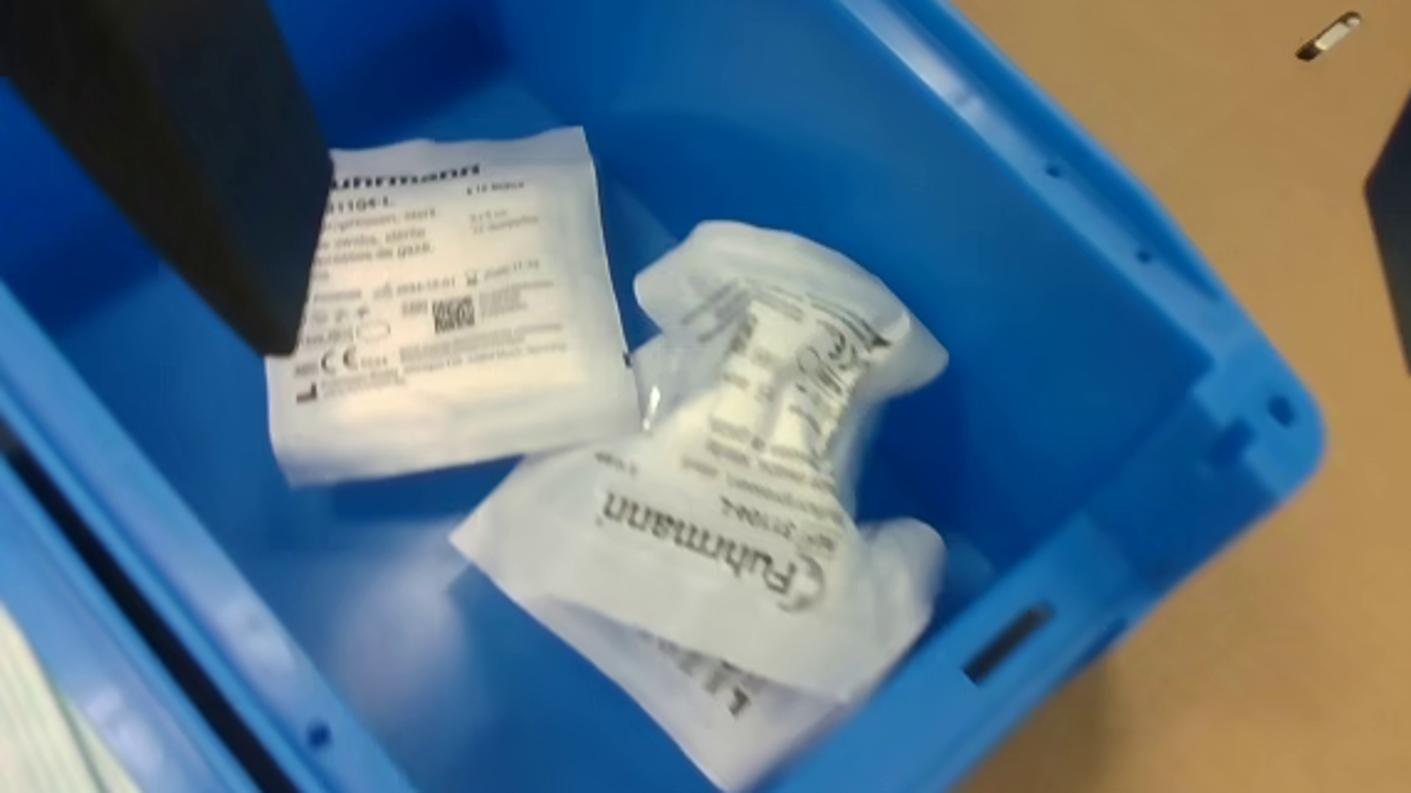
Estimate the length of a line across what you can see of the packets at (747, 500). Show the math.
Actual size ~ 7.9 cm
Endpoints: (653, 633), (892, 296)
Size in the image = sqrt((892 - 653)**2 + (633 - 296)**2) = 413 px
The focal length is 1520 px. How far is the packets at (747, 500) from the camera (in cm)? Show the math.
Depth = focal length * actual size / size in the image = 1520 * 7.9 / 413 = 29.1 cm
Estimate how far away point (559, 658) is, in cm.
31.4
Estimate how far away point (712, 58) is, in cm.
30.1
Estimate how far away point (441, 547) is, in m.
0.325
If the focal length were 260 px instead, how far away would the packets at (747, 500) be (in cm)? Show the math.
Depth = focal length * actual size / size in the image = 260 * 7.9 / 413 = 5.0 cm
